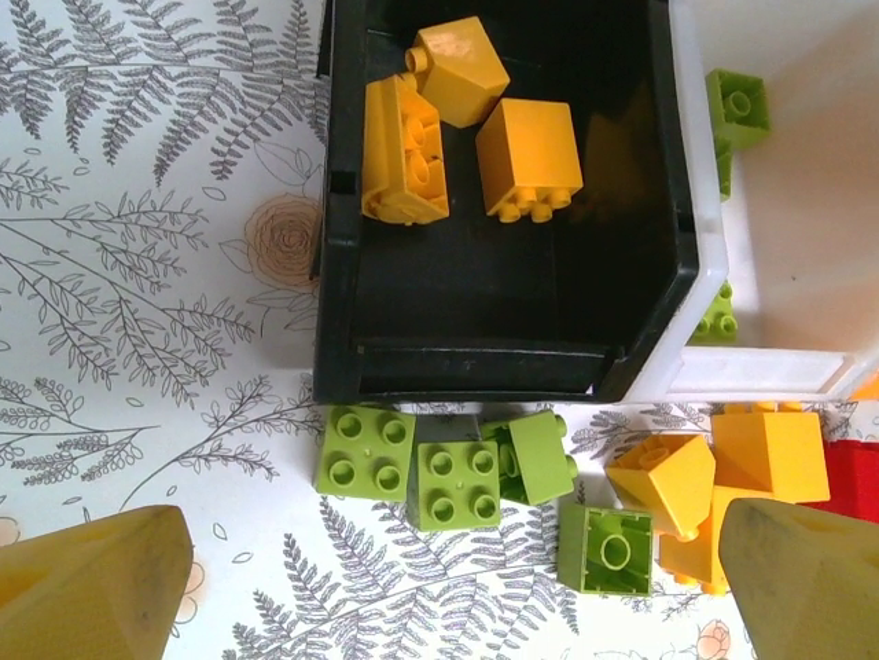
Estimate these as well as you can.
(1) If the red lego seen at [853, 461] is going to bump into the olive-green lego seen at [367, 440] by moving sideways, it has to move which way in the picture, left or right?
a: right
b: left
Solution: b
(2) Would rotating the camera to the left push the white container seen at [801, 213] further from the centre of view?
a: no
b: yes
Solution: b
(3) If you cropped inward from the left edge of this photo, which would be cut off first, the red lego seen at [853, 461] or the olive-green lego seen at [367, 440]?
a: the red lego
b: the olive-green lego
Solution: b
